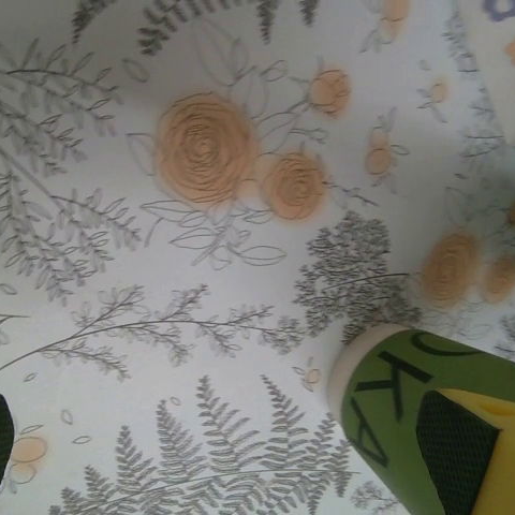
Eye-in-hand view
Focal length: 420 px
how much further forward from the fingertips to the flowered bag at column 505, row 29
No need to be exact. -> I'd say 13 centimetres.
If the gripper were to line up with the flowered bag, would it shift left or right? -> Right, as far as I can tell.
